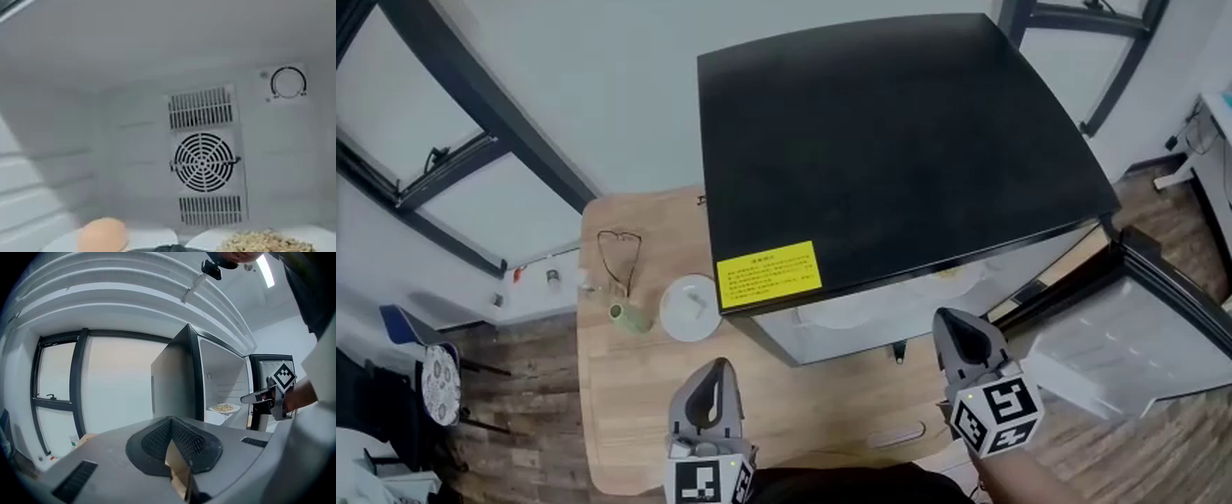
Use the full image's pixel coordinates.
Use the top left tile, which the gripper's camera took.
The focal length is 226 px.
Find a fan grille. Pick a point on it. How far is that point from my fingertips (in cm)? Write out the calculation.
Where the fingertips would meet: at (159, 241), depth ≈ 10.7 cm
Fan grille: at (207, 159), depth ≈ 30.2 cm
Ahead = object depth − fingertip depth = 30.2 − 10.7 = 19.5 cm
Right of the fingertips ≈ 5.3 cm
Down from the fingertips ≈ -1.9 cm
Straight-line distance = √(ahead² + right² + down²) = √(19.5² + 5.3² + (-1.9)²) = 20.3 cm
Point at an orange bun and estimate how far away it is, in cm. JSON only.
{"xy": [102, 239], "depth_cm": 22.0}
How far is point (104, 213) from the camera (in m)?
0.35
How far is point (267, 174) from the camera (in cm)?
28.3
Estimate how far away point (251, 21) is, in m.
0.19
